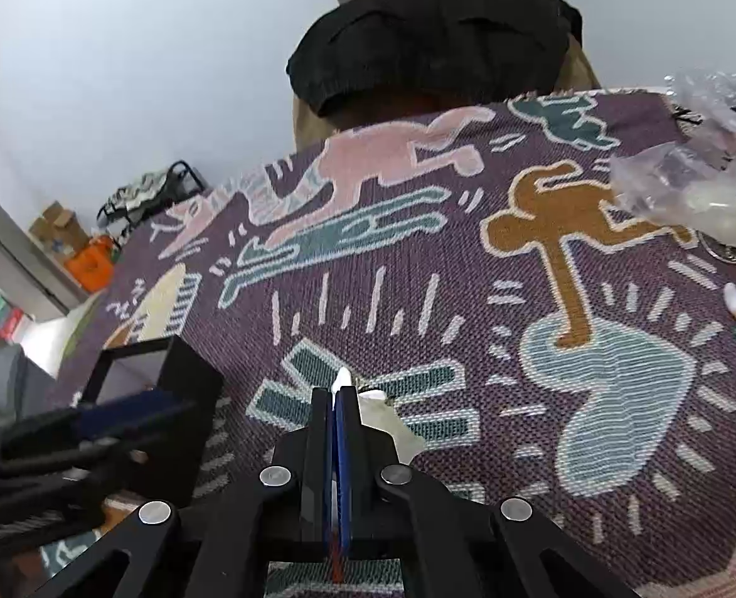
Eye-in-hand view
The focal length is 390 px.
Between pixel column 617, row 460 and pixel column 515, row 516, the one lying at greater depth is pixel column 617, row 460.
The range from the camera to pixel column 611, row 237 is 24.2 cm.
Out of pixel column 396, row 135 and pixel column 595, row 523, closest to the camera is pixel column 595, row 523.
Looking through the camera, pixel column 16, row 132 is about 140.9 cm away.
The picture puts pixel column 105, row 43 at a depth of 119.0 cm.
